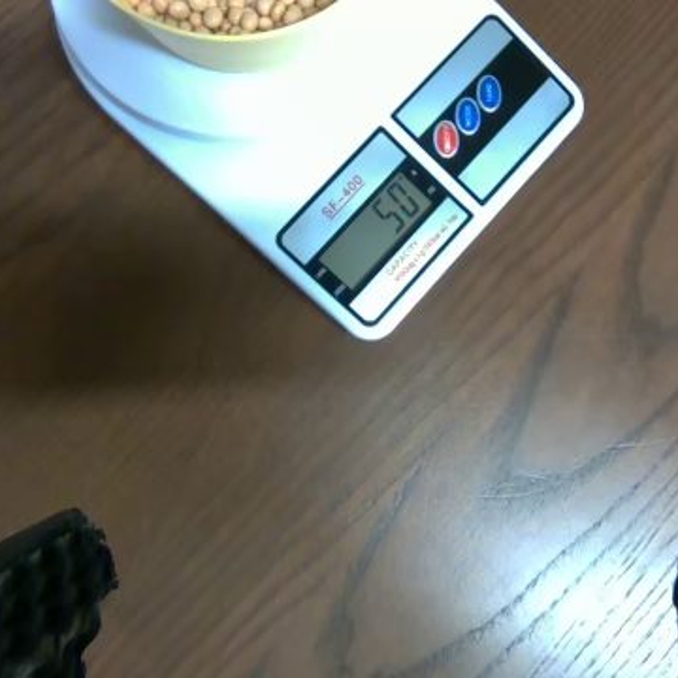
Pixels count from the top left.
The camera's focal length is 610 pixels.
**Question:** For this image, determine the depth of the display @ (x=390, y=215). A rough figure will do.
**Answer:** Along the camera's viewing axis, the display @ (x=390, y=215) is 10 inches out.

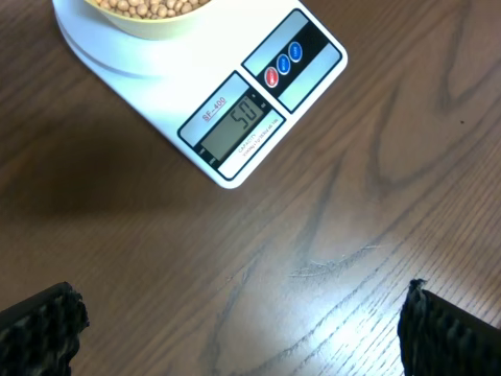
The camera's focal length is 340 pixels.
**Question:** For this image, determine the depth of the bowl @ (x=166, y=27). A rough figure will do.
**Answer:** Along the camera's viewing axis, the bowl @ (x=166, y=27) is 8 inches out.

